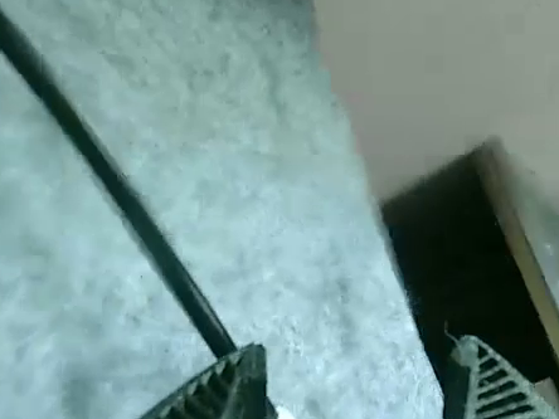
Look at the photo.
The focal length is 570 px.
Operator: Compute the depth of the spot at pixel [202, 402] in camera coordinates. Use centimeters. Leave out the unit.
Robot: 10.4
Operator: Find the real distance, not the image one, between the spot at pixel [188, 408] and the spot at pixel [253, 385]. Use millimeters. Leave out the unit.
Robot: 19
